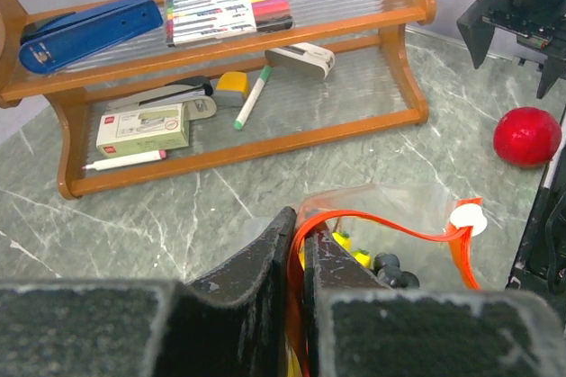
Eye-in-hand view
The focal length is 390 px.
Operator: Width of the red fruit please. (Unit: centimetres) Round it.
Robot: 8 centimetres wide.
